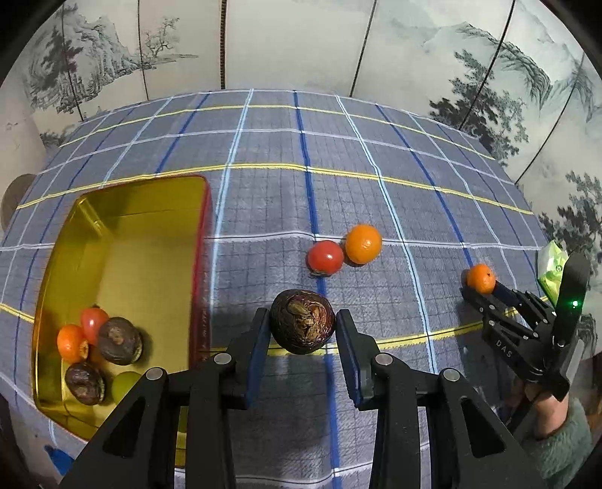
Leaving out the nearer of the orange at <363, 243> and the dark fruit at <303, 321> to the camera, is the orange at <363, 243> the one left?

yes

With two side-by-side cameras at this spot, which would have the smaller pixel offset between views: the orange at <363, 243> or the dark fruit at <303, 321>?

the orange

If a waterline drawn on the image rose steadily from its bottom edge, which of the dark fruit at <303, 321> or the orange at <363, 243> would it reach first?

the dark fruit

